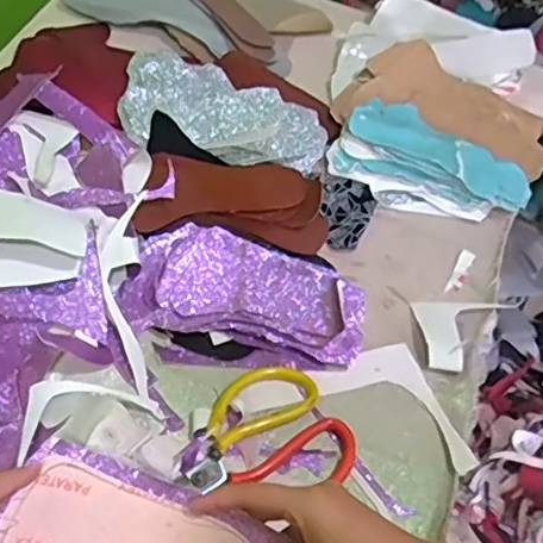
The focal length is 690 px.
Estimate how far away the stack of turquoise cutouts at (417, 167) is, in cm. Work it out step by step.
Endpoints: (345, 126), (526, 206)
Real size ~ 21.0 cm
Size in the image = sqrt((526 - 345)**2 + (206 - 126)**2) = 198 px
Distance = focal length * real size / size in the image = 690 * 21.0 / 198 = 73.2 cm
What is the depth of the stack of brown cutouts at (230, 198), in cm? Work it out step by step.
Endpoints: (137, 207), (328, 233)
Real size ~ 18.4 cm
Size in the image = sqrt((328 - 137)**2 + (233 - 207)**2) = 193 px
Distance = focal length * real size / size in the image = 690 * 18.4 / 193 = 65.8 cm
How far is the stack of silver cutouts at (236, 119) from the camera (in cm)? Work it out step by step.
Endpoints: (124, 92), (328, 135)
Real size ~ 22.5 cm
Size in the image = sqrt((328 - 124)**2 + (135 - 92)**2) = 208 px
Distance = focal length * real size / size in the image = 690 * 22.5 / 208 = 74.6 cm
